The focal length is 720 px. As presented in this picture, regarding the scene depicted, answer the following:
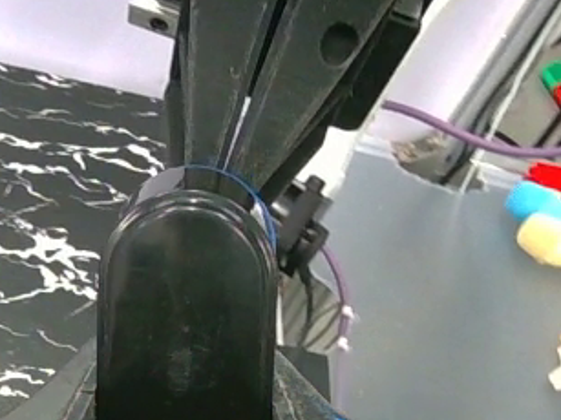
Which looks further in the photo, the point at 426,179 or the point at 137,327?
the point at 426,179

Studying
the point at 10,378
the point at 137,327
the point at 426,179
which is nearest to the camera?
the point at 137,327

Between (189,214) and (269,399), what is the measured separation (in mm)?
31

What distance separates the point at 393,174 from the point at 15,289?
45.6 centimetres

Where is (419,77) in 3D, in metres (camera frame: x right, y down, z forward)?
(0.147, -0.141, 0.812)

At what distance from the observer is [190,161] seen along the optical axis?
17.2 cm

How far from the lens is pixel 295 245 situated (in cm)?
52.4

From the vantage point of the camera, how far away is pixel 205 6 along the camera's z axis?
0.162m

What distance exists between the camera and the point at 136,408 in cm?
10.5

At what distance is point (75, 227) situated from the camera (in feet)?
2.008

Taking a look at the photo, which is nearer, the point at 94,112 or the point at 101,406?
the point at 101,406

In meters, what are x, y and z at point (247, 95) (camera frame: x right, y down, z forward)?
(-0.008, -0.027, 0.172)

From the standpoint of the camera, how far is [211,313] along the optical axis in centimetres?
10.5

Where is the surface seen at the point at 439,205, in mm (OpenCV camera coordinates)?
(174, -3, 826)

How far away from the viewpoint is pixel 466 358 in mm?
670

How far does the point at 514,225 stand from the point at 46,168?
52.0 cm

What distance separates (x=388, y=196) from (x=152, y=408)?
71.4 centimetres

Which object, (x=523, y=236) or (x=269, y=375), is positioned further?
(x=523, y=236)

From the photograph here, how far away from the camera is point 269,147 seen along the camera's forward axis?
0.171 metres

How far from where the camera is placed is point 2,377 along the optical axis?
48.7 centimetres

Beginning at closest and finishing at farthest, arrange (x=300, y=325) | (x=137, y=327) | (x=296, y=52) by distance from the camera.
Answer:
1. (x=137, y=327)
2. (x=296, y=52)
3. (x=300, y=325)

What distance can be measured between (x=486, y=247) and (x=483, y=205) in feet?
0.238

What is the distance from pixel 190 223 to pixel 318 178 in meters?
0.406
